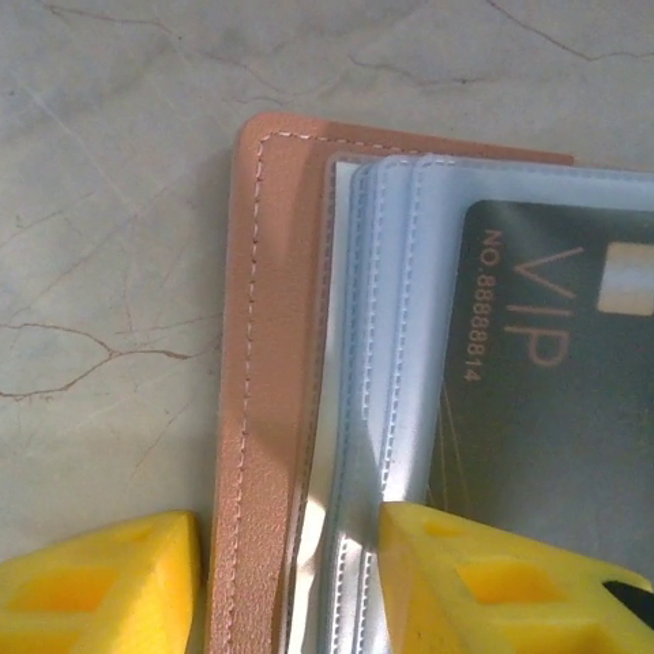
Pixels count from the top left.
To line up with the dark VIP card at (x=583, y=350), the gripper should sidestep right.
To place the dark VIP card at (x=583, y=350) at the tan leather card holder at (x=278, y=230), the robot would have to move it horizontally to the left in the image.
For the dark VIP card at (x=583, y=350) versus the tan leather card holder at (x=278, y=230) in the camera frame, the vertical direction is down.
